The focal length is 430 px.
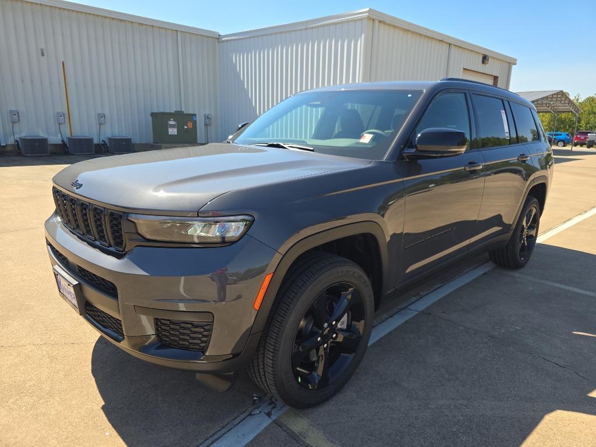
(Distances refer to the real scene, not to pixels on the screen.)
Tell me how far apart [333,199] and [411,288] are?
1.16 metres

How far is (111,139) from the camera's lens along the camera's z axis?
14.7 meters

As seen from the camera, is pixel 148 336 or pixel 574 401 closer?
pixel 148 336

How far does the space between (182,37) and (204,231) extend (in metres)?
16.7

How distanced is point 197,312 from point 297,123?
7.09 feet

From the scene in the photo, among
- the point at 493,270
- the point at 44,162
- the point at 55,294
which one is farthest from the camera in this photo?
the point at 44,162

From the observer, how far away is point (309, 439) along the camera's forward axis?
214 centimetres

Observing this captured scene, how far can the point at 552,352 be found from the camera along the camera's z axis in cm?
305

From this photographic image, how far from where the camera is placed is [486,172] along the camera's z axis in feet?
11.6

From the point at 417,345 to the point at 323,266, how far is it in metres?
1.32

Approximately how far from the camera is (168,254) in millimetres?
1834

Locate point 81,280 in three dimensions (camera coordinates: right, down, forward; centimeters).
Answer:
(-108, 28, 214)

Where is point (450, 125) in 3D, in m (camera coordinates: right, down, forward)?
(1.15, -0.74, 3.26)

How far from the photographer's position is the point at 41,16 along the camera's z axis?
535 inches

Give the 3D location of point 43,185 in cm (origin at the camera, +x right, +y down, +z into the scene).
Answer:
(-513, -76, 870)

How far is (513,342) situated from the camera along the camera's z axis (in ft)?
10.4

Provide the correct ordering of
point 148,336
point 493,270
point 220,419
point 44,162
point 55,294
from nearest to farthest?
point 148,336 → point 220,419 → point 55,294 → point 493,270 → point 44,162

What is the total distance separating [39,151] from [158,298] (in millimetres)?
14257

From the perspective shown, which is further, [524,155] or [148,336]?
[524,155]

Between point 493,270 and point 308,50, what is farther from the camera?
point 308,50

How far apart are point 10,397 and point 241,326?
1526 mm

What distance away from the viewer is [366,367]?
2771mm

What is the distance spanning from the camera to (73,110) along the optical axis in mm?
14531
